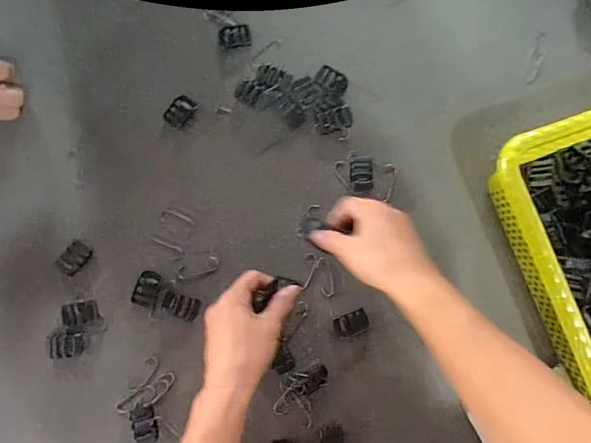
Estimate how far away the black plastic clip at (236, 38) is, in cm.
48.1
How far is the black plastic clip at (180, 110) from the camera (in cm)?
46.6
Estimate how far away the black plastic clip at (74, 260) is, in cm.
44.7
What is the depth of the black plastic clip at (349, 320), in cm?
44.7
